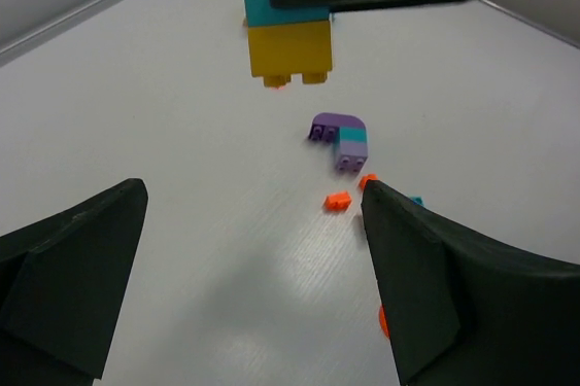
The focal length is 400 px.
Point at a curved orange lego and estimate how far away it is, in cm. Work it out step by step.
Position in the image: (339, 201)
Edge pixels: (325, 201), (350, 201)
Apparent size = 350 - 325 = 25 px
Actual size ≈ 2.7 cm
Depth = focal length × actual size / apparent size = 400 × 2.7 / 25 = 43.2 cm
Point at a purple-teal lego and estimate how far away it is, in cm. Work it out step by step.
Position in the image: (350, 153)
Edge pixels: (335, 156), (367, 156)
Apparent size = 367 - 335 = 32 px
Actual size ≈ 3.5 cm
Depth = focal length × actual size / apparent size = 400 × 3.5 / 32 = 43.8 cm
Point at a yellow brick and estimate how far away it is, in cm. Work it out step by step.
Position in the image: (283, 50)
Edge pixels: (250, 56), (331, 51)
Apparent size = √((331 - 250)² + (56 - 51)²) = 81 px
Actual size ≈ 3.1 cm
Depth = focal length × actual size / apparent size = 400 × 3.1 / 81 = 15.3 cm
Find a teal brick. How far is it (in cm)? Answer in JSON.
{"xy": [261, 14], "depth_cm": 15.1}
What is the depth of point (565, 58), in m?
0.623
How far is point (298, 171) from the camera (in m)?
0.458
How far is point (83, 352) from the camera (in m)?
0.103
